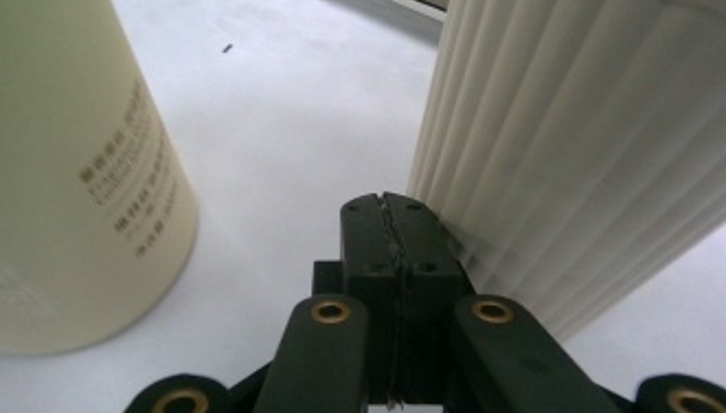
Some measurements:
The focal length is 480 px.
Input: The point at (167, 49) vs the point at (437, 238): how much deeper into the scene is the first?
Output: 114 mm
Input: Which has the lower depth value, the green bottle at (7, 141) or the point at (88, 214)?
Output: the green bottle at (7, 141)
Input: does the point at (64, 359) exceed 90 mm in distance from the camera
Output: yes
Input: how far apart the point at (44, 12) and the green bottle at (7, 141)
Output: 22 mm
Input: How far is the point at (88, 214) located from the point at (167, 49)?
Output: 128 mm
